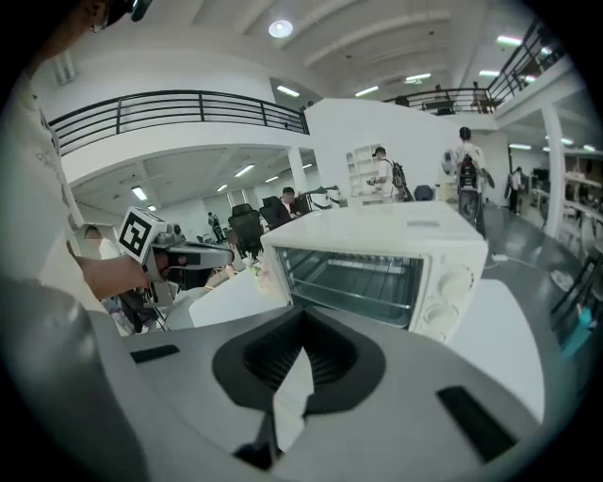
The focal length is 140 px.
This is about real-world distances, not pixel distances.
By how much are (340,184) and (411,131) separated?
214.6 centimetres

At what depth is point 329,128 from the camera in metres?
3.162

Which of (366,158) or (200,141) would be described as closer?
(200,141)

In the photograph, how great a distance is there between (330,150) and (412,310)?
4106 mm

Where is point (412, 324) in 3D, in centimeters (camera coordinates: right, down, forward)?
(18.3, 14.3, 18.1)

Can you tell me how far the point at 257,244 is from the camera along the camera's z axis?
7.752ft

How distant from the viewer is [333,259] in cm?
52.2

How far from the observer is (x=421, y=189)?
2.484 meters

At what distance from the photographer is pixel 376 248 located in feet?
0.600

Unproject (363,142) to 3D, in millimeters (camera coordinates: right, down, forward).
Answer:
(1449, -2302, 2874)

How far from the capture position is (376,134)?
8.635 ft

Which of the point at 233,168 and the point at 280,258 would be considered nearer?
the point at 280,258

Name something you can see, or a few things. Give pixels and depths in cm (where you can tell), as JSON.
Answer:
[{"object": "white worktop", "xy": [509, 339]}, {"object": "white toaster oven", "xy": [377, 268], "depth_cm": 41.3}]

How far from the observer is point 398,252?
0.165 metres

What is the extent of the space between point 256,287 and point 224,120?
336.6cm

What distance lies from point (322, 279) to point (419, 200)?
3409mm

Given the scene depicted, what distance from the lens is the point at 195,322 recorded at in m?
0.445

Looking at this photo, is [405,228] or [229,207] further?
[229,207]
